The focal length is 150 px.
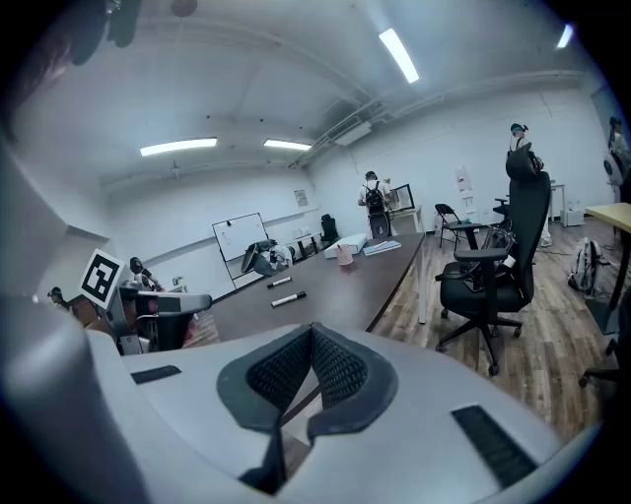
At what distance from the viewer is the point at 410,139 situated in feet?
8.44

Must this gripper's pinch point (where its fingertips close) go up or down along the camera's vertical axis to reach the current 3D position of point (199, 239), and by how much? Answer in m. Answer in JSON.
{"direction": "up", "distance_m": 0.278}

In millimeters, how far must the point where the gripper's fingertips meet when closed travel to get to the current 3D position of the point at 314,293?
487

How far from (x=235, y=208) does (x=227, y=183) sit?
687 mm

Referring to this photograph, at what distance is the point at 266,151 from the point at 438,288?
15.137 ft

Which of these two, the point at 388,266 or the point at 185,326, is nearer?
the point at 185,326

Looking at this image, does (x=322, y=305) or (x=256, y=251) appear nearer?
(x=322, y=305)

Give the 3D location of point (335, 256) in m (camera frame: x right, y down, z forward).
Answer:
(0.148, 0.045, 1.013)

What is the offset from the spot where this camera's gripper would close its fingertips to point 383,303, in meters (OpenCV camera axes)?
(0.198, 0.097, 0.272)

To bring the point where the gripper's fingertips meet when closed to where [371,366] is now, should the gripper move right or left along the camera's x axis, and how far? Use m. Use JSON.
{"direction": "right", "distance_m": 0.032}

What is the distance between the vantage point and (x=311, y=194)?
505.4 centimetres

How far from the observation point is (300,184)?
15.597 feet

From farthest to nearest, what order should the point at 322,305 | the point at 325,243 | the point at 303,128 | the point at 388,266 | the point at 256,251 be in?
1. the point at 325,243
2. the point at 303,128
3. the point at 256,251
4. the point at 388,266
5. the point at 322,305

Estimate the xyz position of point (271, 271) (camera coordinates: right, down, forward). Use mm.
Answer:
(-604, 304, 2059)

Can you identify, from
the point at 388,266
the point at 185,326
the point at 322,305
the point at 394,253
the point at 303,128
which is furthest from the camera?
the point at 303,128

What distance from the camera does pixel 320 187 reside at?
4.88 meters

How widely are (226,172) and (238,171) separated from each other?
322 mm

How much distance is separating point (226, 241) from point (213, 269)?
699mm

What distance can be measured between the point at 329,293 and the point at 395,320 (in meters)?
1.07

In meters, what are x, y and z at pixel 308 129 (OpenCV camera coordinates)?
(-0.152, -3.067, 3.176)

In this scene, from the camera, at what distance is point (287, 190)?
440.8 cm

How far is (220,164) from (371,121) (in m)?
3.67

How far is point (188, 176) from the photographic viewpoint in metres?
2.65

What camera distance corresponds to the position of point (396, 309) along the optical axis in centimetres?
131.7

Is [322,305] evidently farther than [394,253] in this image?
No

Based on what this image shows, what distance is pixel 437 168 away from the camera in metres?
2.43

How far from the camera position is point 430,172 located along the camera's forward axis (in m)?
2.57
